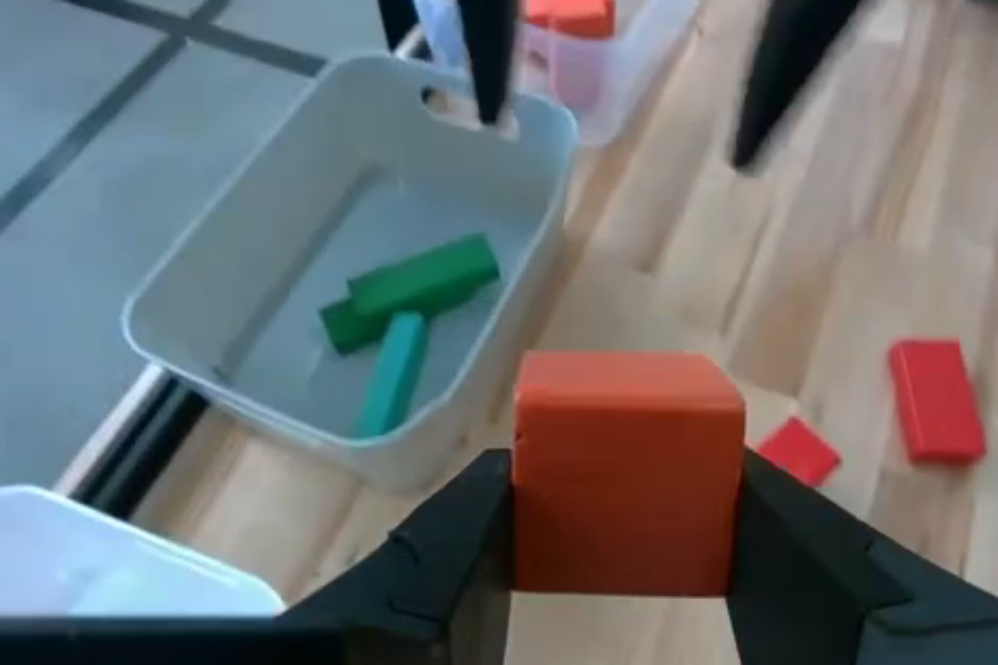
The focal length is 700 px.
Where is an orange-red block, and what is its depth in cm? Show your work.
Location: (625, 415)
Edges: (514, 474), (739, 474)
Apparent size = 739 - 514 = 225 px
Actual size ~ 3.0 cm
Depth = focal length * actual size / apparent size = 700 * 3.0 / 225 = 9.3 cm
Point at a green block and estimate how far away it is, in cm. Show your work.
Location: (426, 284)
Edges: (357, 309), (495, 261)
Apparent size = sqrt((495 - 357)**2 + (309 - 261)**2) = 146 px
Actual size ~ 7.3 cm
Depth = focal length * actual size / apparent size = 700 * 7.3 / 146 = 35.0 cm
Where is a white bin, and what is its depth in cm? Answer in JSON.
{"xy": [593, 71], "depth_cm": 37.5}
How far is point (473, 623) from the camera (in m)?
0.069
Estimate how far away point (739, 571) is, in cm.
8.9
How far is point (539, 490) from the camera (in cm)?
9.3
